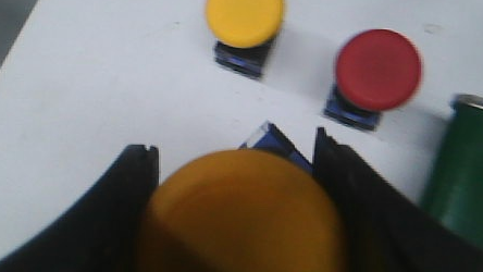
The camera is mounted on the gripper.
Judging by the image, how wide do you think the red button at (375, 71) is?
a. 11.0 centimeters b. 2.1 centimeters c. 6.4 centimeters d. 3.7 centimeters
d. 3.7 centimeters
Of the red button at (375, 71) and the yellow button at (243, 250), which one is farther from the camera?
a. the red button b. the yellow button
a. the red button
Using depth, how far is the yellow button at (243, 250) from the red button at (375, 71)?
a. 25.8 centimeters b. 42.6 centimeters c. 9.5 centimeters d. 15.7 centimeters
d. 15.7 centimeters
